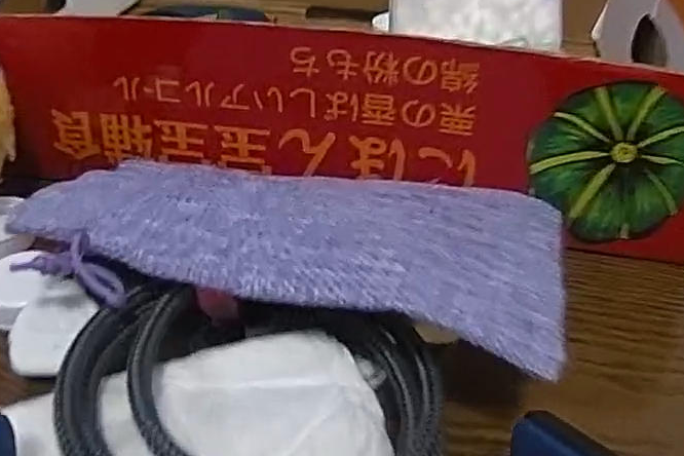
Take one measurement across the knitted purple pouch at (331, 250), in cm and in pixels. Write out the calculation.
Real size ~ 14.2 cm
Edge pixels: (30, 196), (565, 292)
Apparent size = sqrt((565 - 30)**2 + (292 - 196)**2) = 544 px
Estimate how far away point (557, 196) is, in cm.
23.9
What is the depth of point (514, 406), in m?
0.192
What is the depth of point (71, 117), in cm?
27.2
